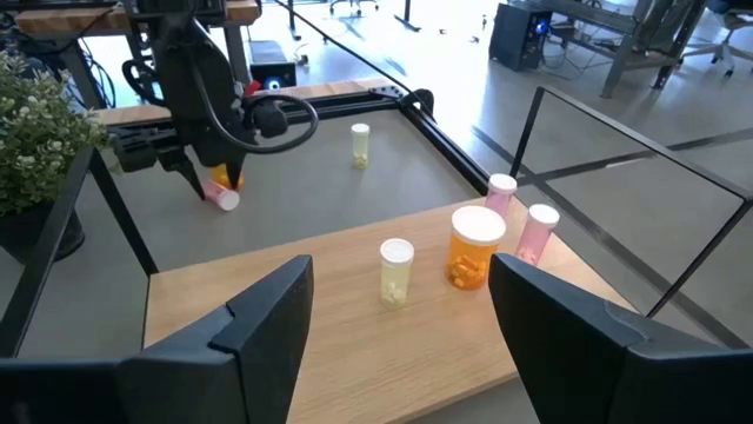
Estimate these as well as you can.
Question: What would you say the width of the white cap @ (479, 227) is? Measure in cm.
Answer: roughly 4.3cm

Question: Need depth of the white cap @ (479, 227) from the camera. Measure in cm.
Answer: roughly 31.6cm

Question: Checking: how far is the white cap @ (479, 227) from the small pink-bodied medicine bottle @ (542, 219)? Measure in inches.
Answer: roughly 2.5in

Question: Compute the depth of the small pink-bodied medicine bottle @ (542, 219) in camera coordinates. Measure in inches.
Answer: roughly 13.1in

